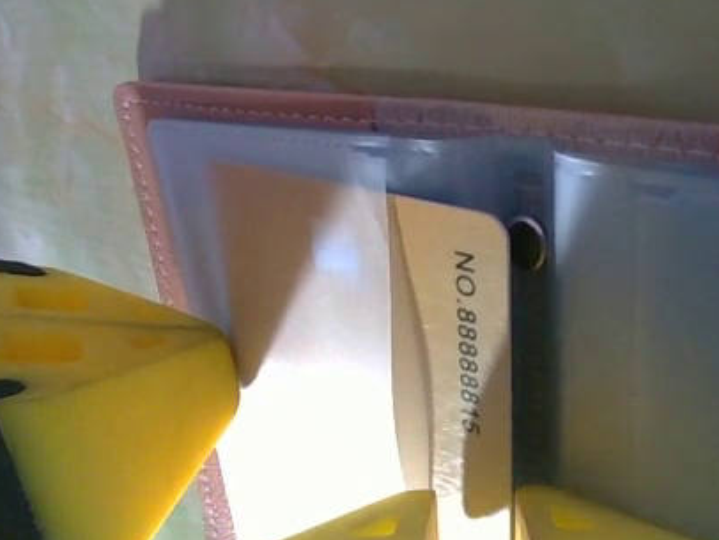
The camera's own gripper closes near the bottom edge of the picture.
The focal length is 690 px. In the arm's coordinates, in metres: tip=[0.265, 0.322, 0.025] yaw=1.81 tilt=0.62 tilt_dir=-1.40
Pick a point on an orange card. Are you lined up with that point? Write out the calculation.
Orange card: pixel (454, 339)
Spot straight below the gripper: (488, 505)
Gap right in the picture: about -0.005 m
Gap up in the picture: about 0.025 m
Picture right, in the arm's axes = (cos(yaw), sin(yaw)) = (cos(1.81), sin(1.81)) = (-0.237, 0.972)
Picture up, in the arm's axes = (-sin(yaw), cos(yaw)) = (-0.972, -0.237)
Move = gap right * picture right + gap up * picture up = -0.005 * (-0.237, 0.972) + 0.025 * (-0.972, -0.237) = (-0.023, -0.011) m
Goal = tip + move = (0.265, 0.322) + (-0.023, -0.011) = (0.242, 0.311) m
Length of the move = sqrt((-0.023)^2 + (-0.011)^2) = 0.025 m
Lined up (within 0.02 m)? 0.025 >= 0.02, so no
